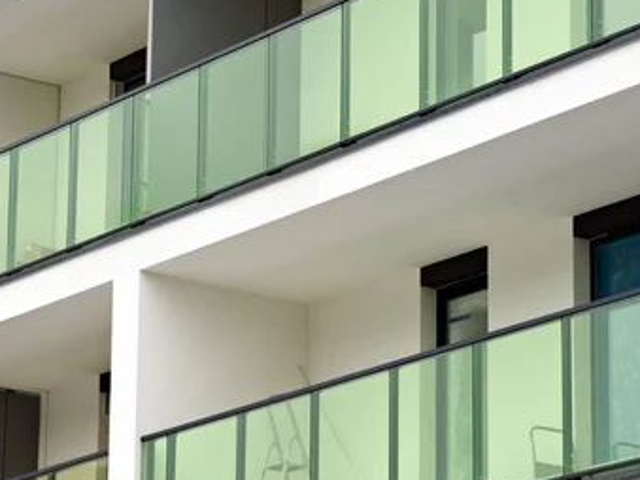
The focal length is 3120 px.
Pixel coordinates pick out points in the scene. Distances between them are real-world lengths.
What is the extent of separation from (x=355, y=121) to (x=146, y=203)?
308 cm

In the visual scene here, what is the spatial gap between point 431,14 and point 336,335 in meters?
4.59

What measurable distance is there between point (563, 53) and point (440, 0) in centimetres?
182

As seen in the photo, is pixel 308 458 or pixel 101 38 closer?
pixel 308 458

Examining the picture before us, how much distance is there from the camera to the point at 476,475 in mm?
24882

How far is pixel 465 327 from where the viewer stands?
94.4 ft

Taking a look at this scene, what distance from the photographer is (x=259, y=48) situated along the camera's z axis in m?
28.5

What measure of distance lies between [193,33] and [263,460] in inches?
209

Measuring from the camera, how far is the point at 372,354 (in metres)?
29.5

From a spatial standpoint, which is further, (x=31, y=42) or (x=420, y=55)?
(x=31, y=42)

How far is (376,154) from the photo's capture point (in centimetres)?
2677

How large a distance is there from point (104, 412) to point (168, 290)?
3803mm

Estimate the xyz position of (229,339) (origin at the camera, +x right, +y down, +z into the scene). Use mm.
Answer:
(-866, 947, 29768)

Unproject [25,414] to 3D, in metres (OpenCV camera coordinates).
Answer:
(-3.21, 1.90, 33.95)

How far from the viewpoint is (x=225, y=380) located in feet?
97.3

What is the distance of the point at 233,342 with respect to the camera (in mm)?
29768

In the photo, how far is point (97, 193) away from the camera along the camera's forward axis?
1187 inches

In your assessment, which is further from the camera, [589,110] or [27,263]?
[27,263]

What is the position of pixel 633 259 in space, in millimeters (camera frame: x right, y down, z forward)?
(2712, 172, 26956)

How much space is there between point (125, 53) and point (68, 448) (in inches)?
169

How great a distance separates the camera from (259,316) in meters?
30.1
